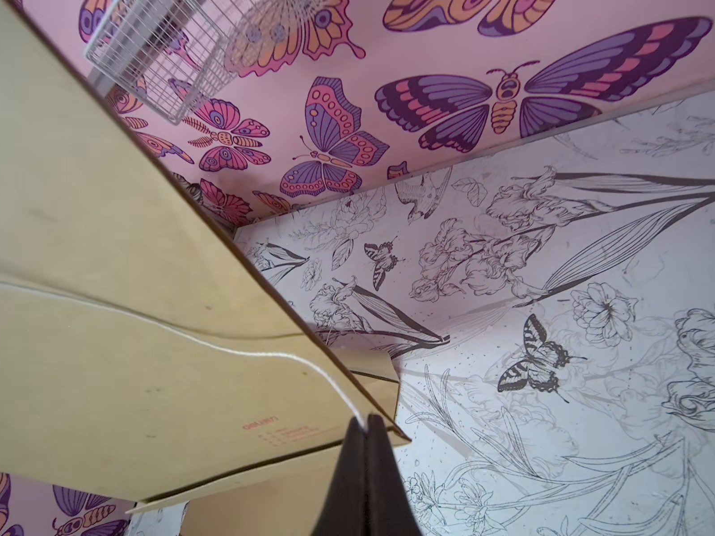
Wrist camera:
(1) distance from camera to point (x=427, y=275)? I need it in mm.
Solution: The depth is 451mm.
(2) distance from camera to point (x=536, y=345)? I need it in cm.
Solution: Estimated at 33.4cm.
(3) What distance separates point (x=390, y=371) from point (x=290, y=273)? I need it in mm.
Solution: roughly 325mm
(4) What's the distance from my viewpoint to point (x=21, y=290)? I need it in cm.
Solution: Roughly 11.5cm.
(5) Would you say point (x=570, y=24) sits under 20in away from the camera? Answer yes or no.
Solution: yes
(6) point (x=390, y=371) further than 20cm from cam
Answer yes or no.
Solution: yes
